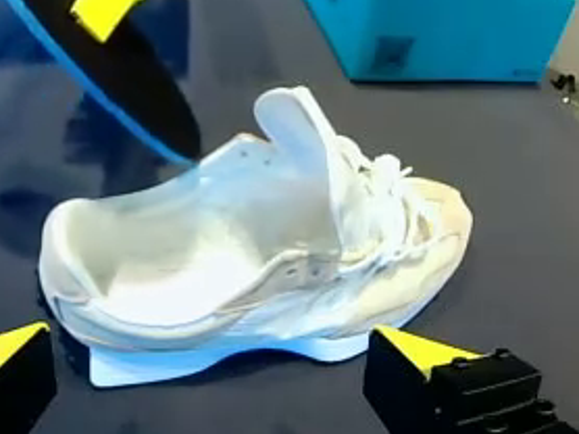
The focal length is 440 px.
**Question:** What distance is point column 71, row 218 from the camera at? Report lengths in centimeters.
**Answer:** Approximately 18.5 centimeters

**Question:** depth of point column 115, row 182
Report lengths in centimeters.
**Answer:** Approximately 33.7 centimeters

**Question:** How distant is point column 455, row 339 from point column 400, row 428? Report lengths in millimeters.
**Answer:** Approximately 229 millimeters

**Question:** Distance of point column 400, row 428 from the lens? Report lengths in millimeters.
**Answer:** Approximately 102 millimeters

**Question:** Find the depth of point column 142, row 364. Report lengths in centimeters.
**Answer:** Approximately 24.1 centimeters

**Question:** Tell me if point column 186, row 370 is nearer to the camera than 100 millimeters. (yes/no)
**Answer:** No

